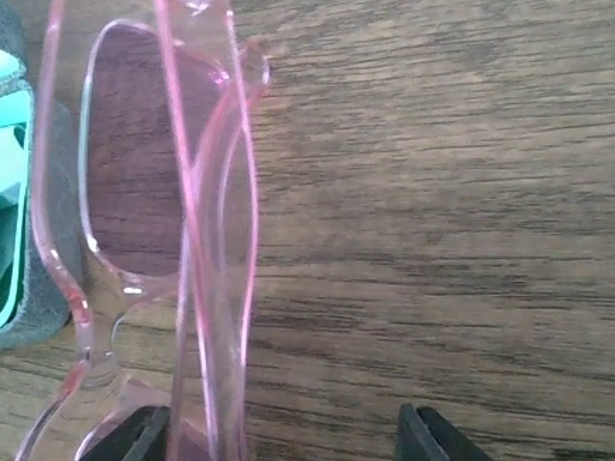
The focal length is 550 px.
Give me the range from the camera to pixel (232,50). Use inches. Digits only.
5.3
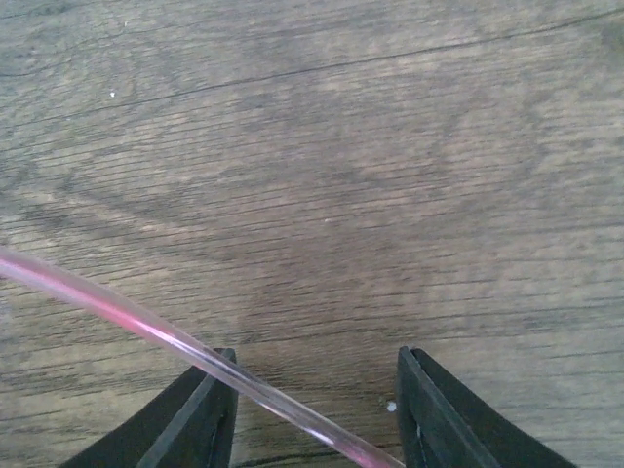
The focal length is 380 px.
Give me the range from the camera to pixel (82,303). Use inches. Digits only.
4.4
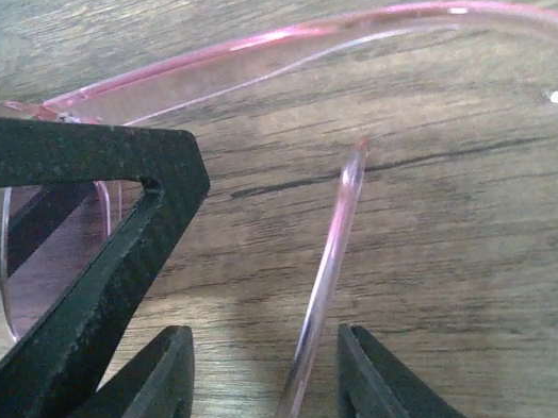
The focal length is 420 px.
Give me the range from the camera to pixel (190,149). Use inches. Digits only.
3.4
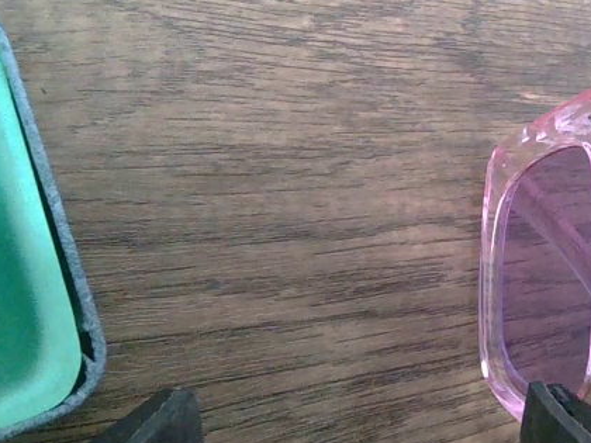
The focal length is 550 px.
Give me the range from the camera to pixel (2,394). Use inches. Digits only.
3.3
